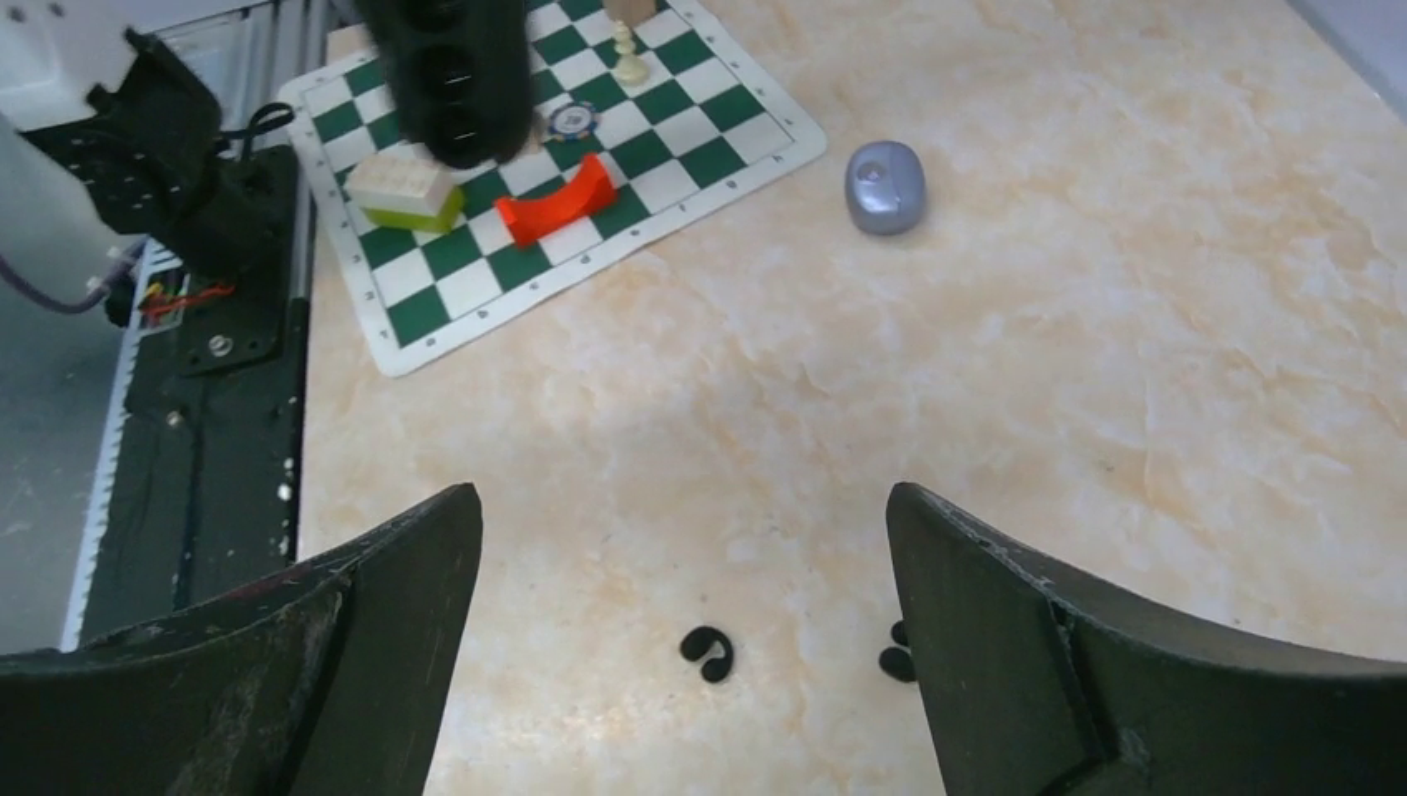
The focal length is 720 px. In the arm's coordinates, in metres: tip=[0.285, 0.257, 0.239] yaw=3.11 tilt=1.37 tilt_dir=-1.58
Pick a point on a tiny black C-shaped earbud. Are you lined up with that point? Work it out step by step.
Tiny black C-shaped earbud: at (705, 637)
Going straight down, the gripper lands at: (739, 668)
Error right in the picture ~ -0.015 m
Error up in the picture ~ 0.014 m
Picture right, in the arm's axes = (cos(yaw), sin(yaw)) = (cos(3.11), sin(3.11)) = (-1.000, 0.032)
Picture up, in the arm's axes = (-sin(yaw), cos(yaw)) = (-0.032, -1.000)
Move = error right * picture right + error up * picture up = -0.015 * (-1.000, 0.032) + 0.014 * (-0.032, -1.000) = (0.015, -0.014) m
Target = tip + move = (0.285, 0.257) + (0.015, -0.014) = (0.300, 0.243) m
Length of the move = sqrt(0.015**2 + (-0.014)**2) = 0.021 m
Lined up (within 0.02 m)? 0.021 >= 0.02, so no
